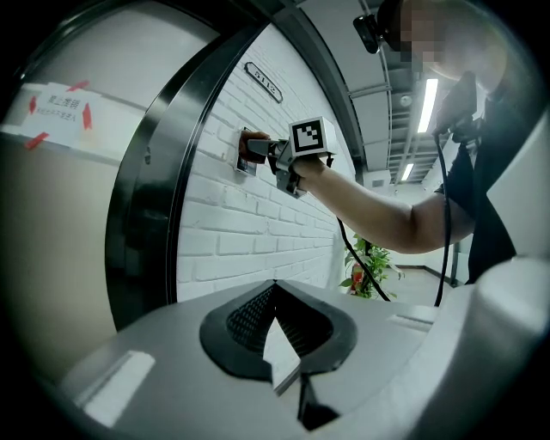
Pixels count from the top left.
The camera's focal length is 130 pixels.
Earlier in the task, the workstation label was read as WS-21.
Give an estimate of the distance between the surface at 253,223 and the spot at pixel 247,137. [centimetres] No need to be exact. Just the number.
Answer:
26
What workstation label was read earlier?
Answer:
WS-21
Is the surface at 343,168 further back in the scene than the spot at pixel 247,137?
Answer:
yes
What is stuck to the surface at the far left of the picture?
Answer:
It is a white paper sign with writing on it, held up with red tape.
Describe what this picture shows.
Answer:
In a corridor, a person in a dark top holds a gripper device with a marker cube up to a small item on a white brick wall, beside a dark door frame and with a leafy plant in the background.
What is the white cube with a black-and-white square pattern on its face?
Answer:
It is a block carrying a fiducial marker, mounted on the device at the person's hand.
